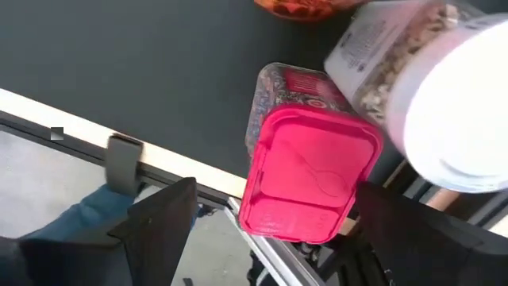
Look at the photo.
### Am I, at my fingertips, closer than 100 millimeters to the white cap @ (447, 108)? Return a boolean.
true

